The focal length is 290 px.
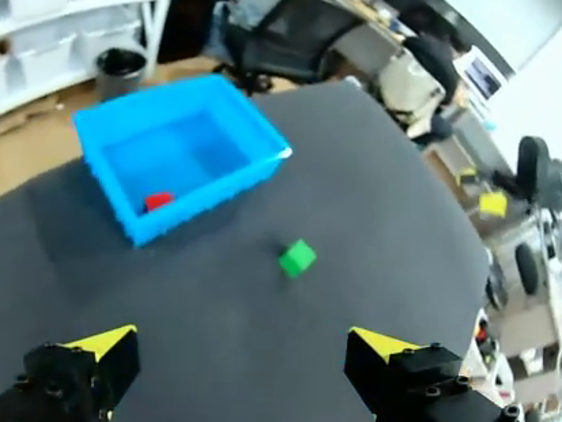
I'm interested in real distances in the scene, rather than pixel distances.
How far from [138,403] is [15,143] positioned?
138.2 cm

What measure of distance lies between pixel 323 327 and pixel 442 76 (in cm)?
186.2

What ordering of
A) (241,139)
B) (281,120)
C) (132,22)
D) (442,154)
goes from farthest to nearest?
(442,154) > (132,22) > (281,120) > (241,139)

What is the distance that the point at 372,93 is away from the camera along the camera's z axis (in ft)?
6.235

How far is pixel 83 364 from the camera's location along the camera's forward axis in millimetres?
65

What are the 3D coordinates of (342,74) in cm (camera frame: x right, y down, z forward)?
(59.2, -125.1, 239.6)

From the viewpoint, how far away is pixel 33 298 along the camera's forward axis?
20.2 cm

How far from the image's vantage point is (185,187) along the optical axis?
35.5 centimetres

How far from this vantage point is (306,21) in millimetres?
1058

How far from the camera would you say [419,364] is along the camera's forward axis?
0.236 feet

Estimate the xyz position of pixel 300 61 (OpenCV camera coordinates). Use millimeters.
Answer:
(115, -747, 1308)

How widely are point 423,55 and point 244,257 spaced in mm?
1932

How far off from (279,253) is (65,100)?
58.07 inches

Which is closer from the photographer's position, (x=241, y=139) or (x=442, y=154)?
(x=241, y=139)

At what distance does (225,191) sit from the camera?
34.0 cm

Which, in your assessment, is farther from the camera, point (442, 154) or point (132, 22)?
point (442, 154)

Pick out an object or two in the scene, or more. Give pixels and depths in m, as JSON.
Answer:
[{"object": "open blue plastic box", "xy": [215, 191], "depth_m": 0.299}]

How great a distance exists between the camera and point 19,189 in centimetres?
24.3
